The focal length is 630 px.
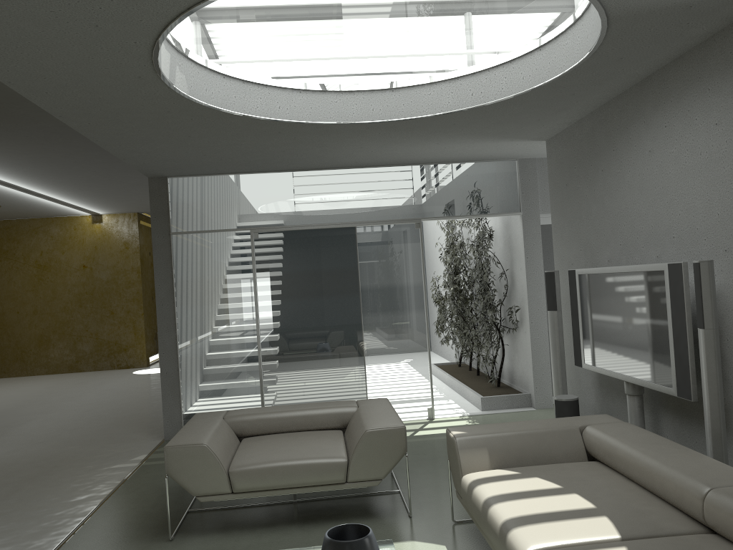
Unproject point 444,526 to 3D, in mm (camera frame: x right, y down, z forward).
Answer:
(461, 1489, 3768)

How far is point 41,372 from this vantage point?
13280mm

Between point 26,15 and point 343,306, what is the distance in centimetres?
435

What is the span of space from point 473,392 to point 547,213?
2.17 meters

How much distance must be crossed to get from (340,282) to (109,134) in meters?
2.75

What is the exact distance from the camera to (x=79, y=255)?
13381 mm

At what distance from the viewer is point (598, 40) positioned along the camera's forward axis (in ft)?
11.2

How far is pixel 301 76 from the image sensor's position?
453 cm

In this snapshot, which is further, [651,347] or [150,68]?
[651,347]

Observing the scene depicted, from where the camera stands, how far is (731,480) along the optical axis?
100 inches

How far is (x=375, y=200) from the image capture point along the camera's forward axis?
671 centimetres

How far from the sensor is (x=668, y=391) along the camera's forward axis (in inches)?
148

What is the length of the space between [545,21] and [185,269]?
4270 mm

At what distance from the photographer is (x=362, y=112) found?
484cm

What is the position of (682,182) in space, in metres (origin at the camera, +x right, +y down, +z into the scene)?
(1.92, -0.56, 3.86)

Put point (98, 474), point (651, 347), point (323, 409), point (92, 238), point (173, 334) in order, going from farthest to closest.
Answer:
point (92, 238), point (173, 334), point (98, 474), point (323, 409), point (651, 347)

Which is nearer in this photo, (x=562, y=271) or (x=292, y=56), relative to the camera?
(x=292, y=56)

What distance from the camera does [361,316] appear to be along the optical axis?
21.8ft

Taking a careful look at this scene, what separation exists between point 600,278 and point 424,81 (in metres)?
1.95

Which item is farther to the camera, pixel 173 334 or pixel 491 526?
pixel 173 334

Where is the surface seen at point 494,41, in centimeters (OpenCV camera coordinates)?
(83, -151, 411)

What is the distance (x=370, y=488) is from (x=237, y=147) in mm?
2981

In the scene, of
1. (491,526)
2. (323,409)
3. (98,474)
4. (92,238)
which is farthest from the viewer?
(92,238)
